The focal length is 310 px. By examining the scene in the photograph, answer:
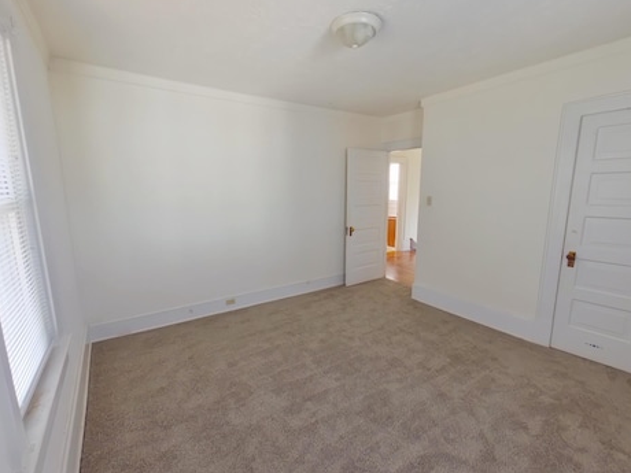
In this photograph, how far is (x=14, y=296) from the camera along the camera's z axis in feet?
4.02

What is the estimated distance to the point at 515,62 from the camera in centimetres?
268

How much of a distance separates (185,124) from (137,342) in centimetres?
217

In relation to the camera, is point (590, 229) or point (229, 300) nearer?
point (590, 229)

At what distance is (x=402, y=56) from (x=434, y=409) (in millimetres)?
2591

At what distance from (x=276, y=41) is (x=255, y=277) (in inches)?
99.3

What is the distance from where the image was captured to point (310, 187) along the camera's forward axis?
13.5 ft

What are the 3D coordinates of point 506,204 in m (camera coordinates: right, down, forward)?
(1.84, -0.30, 3.06)

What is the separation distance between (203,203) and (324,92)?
179cm

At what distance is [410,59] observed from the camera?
2.54 metres

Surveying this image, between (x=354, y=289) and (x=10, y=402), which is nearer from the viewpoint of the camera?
(x=10, y=402)

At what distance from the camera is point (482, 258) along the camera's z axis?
10.8 feet

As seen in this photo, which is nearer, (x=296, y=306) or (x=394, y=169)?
(x=296, y=306)

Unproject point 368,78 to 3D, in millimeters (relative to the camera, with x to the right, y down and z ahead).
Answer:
(487, -1490, 2949)

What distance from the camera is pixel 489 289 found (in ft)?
10.7

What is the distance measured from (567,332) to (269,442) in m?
2.68

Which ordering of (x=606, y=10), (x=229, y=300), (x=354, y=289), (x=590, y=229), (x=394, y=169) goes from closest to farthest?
1. (x=606, y=10)
2. (x=590, y=229)
3. (x=229, y=300)
4. (x=354, y=289)
5. (x=394, y=169)

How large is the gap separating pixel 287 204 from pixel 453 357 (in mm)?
2469

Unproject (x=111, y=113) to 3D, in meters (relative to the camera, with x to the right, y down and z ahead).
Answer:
(-1.84, -1.10, 2.70)

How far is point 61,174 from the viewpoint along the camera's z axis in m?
2.45

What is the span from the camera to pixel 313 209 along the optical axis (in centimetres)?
419

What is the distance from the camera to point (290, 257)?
406cm

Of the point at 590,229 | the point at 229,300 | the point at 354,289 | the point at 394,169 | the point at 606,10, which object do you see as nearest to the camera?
the point at 606,10
